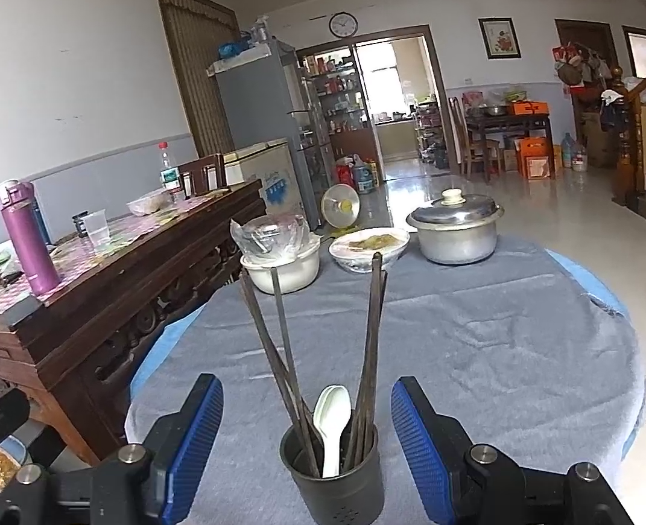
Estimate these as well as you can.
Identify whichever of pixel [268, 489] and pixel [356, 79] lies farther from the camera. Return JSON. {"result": "pixel [356, 79]"}
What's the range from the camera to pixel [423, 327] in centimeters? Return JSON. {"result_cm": 57.0}
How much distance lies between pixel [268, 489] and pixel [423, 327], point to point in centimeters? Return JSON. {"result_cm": 34.5}
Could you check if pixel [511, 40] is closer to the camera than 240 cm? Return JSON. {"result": false}
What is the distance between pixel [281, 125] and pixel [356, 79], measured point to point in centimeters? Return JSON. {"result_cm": 205.4}
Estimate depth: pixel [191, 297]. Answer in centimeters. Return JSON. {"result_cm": 85.1}
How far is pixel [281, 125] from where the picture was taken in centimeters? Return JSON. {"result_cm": 309.9}
